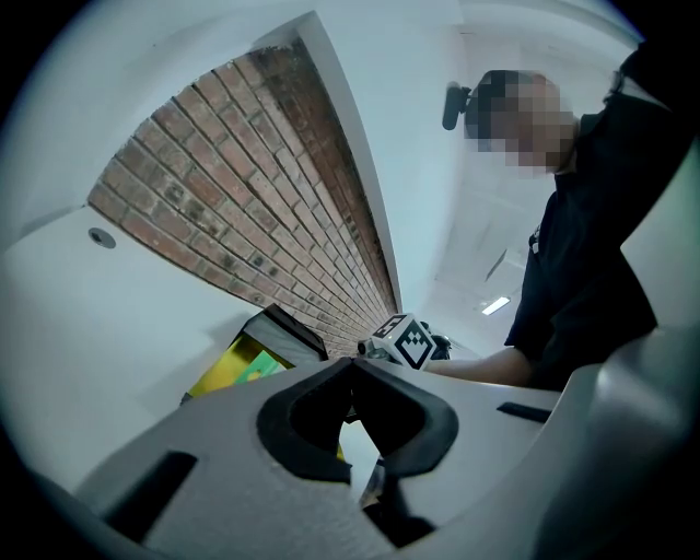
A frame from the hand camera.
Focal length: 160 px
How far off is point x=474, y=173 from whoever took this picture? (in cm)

From the lens, point x=474, y=173 is about 160.9 cm away.

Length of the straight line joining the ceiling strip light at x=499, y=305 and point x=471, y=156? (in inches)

The Euclidean distance from the ceiling strip light at x=499, y=305 to point x=471, y=156 measures 122.3 in.

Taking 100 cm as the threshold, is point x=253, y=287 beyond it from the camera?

No.

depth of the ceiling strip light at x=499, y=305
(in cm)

The ceiling strip light at x=499, y=305 lies at roughly 287.1 cm from the camera.

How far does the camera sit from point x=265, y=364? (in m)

The z-distance from the camera to point x=265, y=364 is 0.172 m.

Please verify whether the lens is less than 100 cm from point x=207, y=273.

Yes.

